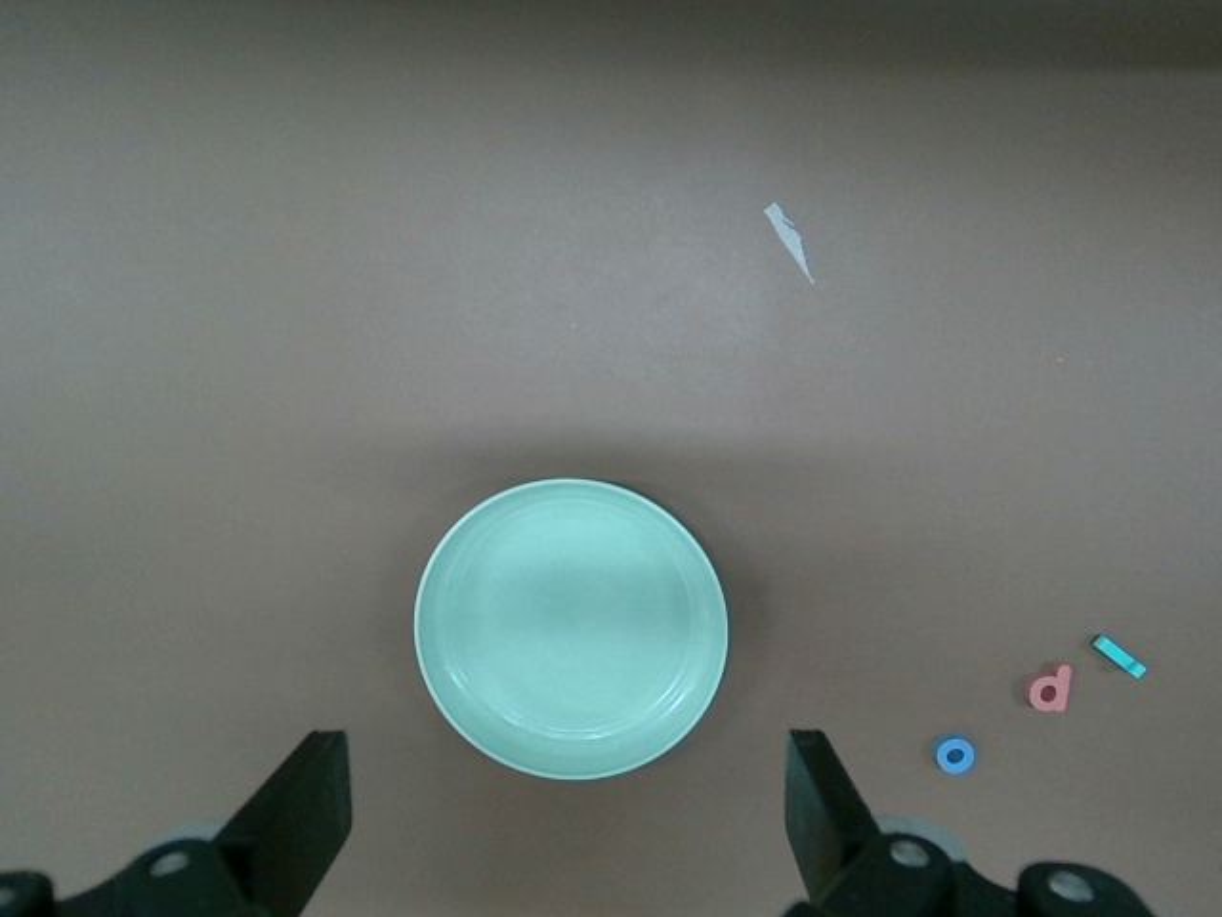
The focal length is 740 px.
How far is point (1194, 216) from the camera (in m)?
0.44
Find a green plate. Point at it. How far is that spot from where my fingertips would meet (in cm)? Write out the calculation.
Where the fingertips would meet: at (570, 746), depth ≈ 16.4 cm
Green plate: at (569, 606), depth ≈ 48.6 cm
Forward = object depth - fingertip depth = 48.6 - 16.4 = 32.2 cm
Right of the fingertips ≈ -2.0 cm
Down from the fingertips ≈ 2.9 cm
Straight-line distance = sqrt(forward^2 + right^2 + down^2) = sqrt(32.2^2 + (-2.0)^2 + 2.9^2) = 32.4 cm
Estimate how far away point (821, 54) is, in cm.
43.7
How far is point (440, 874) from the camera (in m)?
0.52
